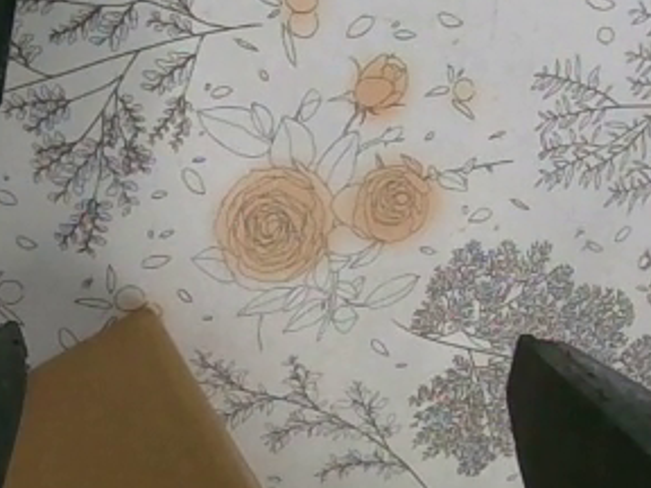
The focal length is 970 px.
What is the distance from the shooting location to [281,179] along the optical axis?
31.0 centimetres

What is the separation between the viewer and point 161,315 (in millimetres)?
308

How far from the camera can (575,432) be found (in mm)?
119

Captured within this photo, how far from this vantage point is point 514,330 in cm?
35.6

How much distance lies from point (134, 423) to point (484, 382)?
158 millimetres

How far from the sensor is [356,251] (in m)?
0.326

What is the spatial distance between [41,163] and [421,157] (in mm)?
123

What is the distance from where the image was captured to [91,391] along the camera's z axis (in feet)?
0.867

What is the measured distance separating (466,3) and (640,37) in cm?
6.9

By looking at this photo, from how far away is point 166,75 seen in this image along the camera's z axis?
28.9cm

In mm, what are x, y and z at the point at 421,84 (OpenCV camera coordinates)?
(31, -52, 318)

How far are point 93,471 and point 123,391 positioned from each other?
0.034 metres

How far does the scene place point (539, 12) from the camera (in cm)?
32.5

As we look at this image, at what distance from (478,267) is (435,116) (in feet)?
0.188

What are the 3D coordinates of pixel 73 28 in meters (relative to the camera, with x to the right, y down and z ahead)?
(-0.073, -0.062, 0.276)

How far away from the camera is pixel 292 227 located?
0.316 m

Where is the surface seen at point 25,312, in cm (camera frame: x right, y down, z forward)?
(-9.2, 2.1, 29.3)

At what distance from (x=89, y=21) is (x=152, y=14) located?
19mm
